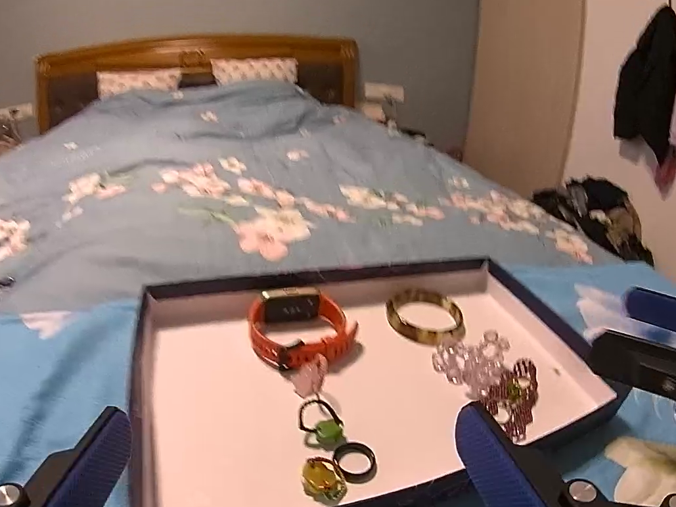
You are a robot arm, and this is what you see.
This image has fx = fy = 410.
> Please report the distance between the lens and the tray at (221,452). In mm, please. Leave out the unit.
197
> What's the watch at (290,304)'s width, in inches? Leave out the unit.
2.7
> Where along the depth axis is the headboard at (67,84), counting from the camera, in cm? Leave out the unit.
172.6
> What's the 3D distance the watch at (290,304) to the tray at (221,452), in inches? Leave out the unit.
4.8
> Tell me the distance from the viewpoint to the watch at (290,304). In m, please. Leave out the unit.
0.286
